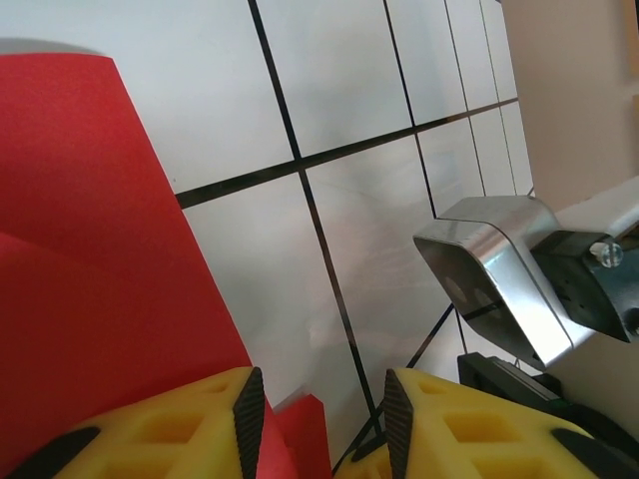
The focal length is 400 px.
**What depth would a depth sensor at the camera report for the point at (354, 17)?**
17.1 cm

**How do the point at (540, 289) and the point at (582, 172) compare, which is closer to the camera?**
The point at (540, 289)

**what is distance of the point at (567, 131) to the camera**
46.0 cm

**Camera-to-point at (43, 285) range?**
7.0 cm

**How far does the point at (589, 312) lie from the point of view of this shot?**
8.9 cm

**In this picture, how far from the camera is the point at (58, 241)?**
7.2 cm

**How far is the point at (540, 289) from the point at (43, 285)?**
10.6 cm

